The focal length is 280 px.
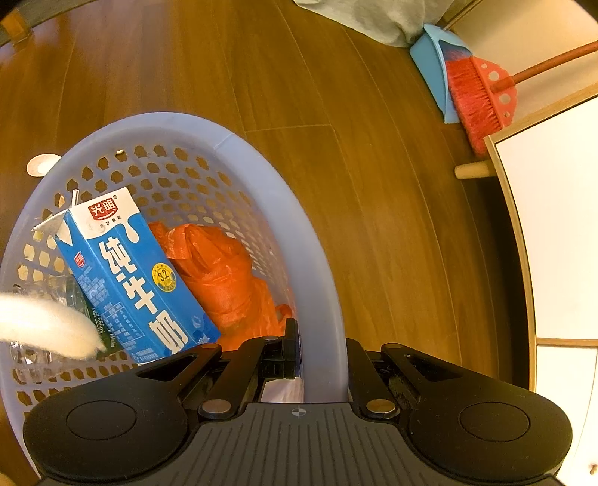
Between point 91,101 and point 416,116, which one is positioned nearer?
point 91,101

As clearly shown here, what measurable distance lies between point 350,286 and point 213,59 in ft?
1.257

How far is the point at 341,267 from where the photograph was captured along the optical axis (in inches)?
14.37

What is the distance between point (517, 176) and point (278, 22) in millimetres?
496

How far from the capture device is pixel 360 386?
0.065 m

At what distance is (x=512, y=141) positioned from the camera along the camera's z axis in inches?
12.58

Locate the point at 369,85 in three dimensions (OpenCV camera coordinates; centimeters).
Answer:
(14.0, -31.7, 42.9)

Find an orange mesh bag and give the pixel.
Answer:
(221, 276)

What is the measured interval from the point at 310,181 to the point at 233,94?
0.163 meters

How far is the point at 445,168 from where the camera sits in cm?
46.9

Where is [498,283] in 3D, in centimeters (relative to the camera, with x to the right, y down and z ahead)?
(45.2, 5.3, 49.4)

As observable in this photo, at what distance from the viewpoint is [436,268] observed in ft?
1.402

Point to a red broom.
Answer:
(482, 97)

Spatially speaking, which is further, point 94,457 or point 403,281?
point 403,281

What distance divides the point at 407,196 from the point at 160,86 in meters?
0.404

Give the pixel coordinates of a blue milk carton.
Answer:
(130,272)

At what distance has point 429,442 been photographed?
0.042m

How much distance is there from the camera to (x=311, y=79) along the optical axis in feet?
1.262

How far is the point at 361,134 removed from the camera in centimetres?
40.4

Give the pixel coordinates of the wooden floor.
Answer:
(261, 75)

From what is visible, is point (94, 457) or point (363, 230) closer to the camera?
point (94, 457)
